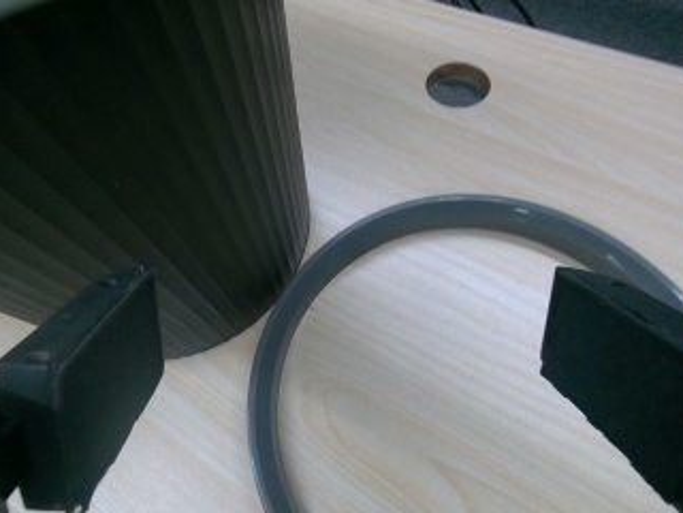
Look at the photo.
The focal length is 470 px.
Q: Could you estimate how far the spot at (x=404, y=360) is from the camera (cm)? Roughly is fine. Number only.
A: 28
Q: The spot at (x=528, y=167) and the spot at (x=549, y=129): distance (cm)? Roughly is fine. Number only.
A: 4
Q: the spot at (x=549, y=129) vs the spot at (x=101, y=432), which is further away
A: spot at (x=549, y=129)
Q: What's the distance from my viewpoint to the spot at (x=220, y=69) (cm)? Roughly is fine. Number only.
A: 14
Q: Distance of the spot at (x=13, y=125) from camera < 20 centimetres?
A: yes
